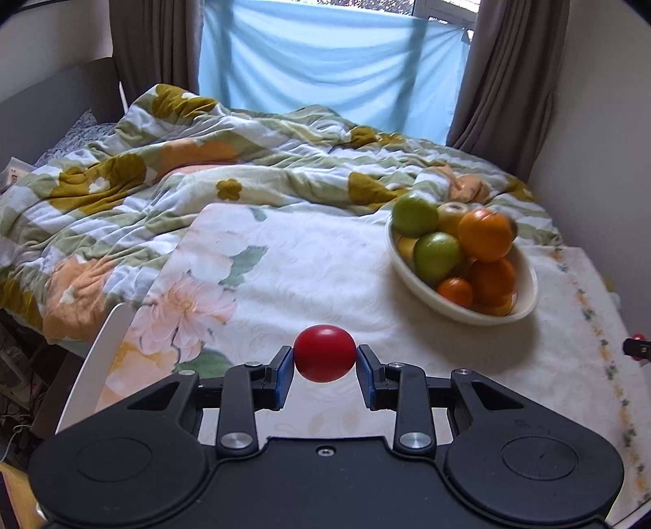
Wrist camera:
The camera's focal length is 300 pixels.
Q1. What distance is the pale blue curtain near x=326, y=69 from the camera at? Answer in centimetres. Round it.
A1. 114 cm

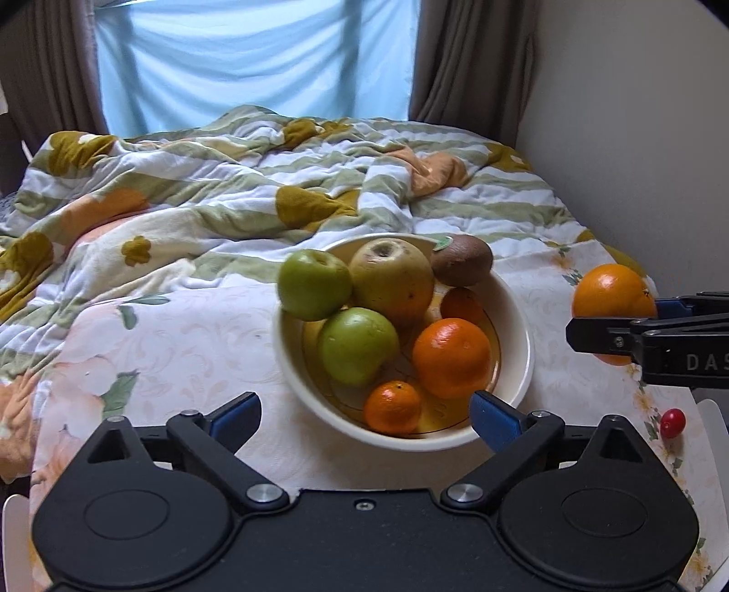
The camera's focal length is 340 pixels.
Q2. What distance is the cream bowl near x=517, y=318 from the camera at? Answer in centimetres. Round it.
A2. 25 cm

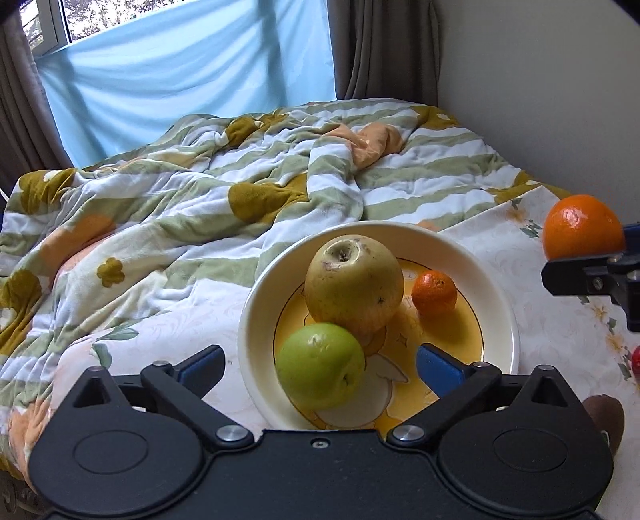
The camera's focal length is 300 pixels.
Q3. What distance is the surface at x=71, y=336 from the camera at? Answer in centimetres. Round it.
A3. 43 cm

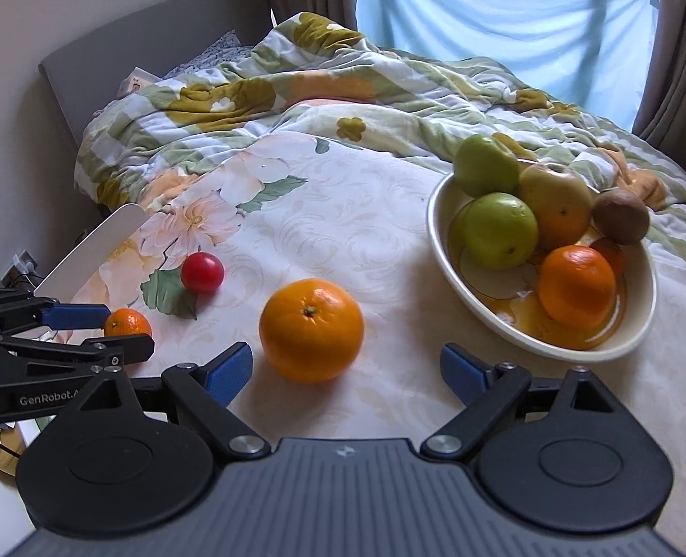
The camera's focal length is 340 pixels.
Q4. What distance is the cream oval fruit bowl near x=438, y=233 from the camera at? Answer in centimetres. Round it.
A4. 21 cm

